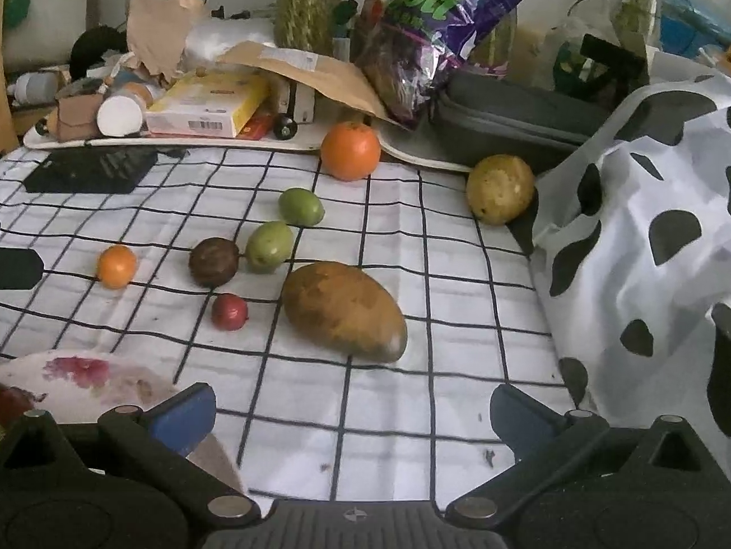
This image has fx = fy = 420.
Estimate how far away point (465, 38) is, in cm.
37.1
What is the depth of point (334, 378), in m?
0.224
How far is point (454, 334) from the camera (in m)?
0.252
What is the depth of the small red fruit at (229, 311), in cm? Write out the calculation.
Physical size ≈ 2.2 cm
Opposite edges: (229, 293), (229, 331)
Apparent size = 331 - 293 = 38 px
Depth = focal length × physical size / apparent size = 420 × 2.2 / 38 = 24.3 cm
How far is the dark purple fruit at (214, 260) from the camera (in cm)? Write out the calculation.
Physical size ≈ 3.3 cm
Opposite edges: (214, 237), (214, 288)
Apparent size = 288 - 237 = 51 px
Depth = focal length × physical size / apparent size = 420 × 3.3 / 51 = 27.2 cm
